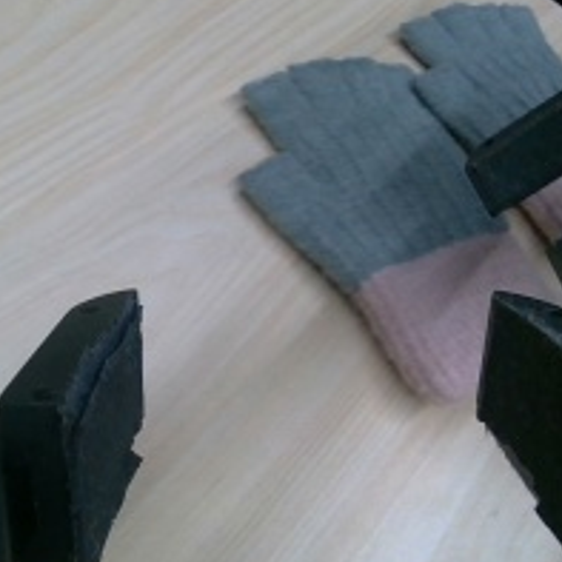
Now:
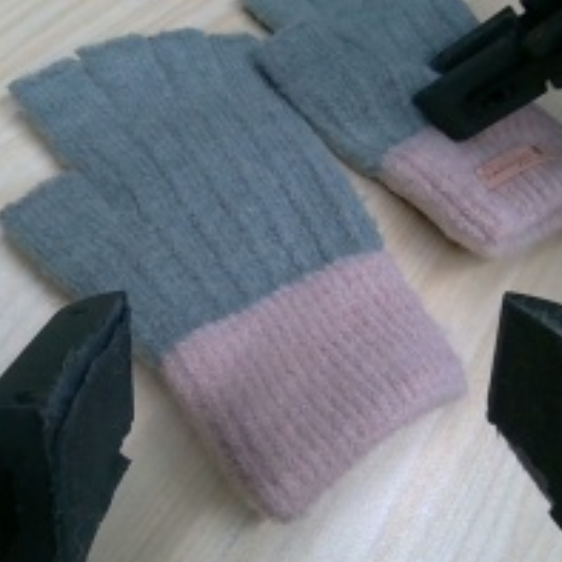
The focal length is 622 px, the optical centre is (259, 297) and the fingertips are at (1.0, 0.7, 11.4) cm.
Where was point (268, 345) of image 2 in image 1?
[433, 284]
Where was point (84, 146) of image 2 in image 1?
[294, 136]
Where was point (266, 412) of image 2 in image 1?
[437, 326]
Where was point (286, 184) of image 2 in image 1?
[438, 177]
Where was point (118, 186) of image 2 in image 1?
[319, 166]
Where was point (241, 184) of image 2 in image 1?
[405, 173]
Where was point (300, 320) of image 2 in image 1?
[454, 272]
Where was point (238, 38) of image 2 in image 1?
[399, 67]
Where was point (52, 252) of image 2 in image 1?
[278, 206]
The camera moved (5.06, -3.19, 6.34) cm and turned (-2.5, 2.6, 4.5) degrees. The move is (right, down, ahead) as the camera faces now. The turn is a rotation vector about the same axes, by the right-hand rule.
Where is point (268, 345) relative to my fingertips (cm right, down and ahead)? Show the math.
Same point in image 1: (433, 284)
Lens distortion: small
Corrected for the turn = (433, 284) rotated by (2.5, -2.6, -4.5) degrees = (401, 245)
Disparity in x = 401 − 268 = 133 px
Pixels from centre = 401 − 259 = 142 px
Depth = (focal length × move right − pixels from centre × move ahead) / disparity = (622 × 5.06 − 142 × 6.34) / 133 = (3147.32 − 900.28) / 133 = 2247.04 / 133 = 16.9 cm
Right of the camera = (x − centre x) × depth / focal length = (268 − 259) × 16.9 / 622 = 0.2 cm
Down from the camera = (y − centre y) × depth / focal length = (345 − 297) × 16.9 / 622 = 1.3 cm
From the fingertips = (right, down, depth) − fingertips = (0.2, 1.3, 16.9) − (1.0, 0.7, 11.4) = (-0.8, 0.6, 5.5) cm
Between the fingers? no
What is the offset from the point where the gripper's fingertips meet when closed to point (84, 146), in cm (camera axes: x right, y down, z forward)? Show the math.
Same point in image 1: (294, 136)
Lens distortion: small
Corrected for the turn = (294, 136) rotated by (2.5, -2.6, -4.5) degrees = (252, 106)
Disparity in x = 252 − 84 = 168 px
Pixels from centre = 252 − 259 = -7 px
Depth = (focal length × move right − pixels from centre × move ahead) / disparity = (622 × 5.06 − (-7) × 6.34) / 168 = (3147.32 − (-44.38)) / 168 = 3191.7 / 168 = 19.0 cm
Right of the camera = (x − centre x) × depth / focal length = (84 − 259) × 19.0 / 622 = -5.3 cm
Down from the camera = (y − centre y) × depth / focal length = (146 − 297) × 19.0 / 622 = -4.6 cm
From the fingertips = (right, down, depth) − fingertips = (-5.3, -4.6, 19.0) − (1.0, 0.7, 11.4) = (-6.3, -5.3, 7.6) cm
Between the fingers? no
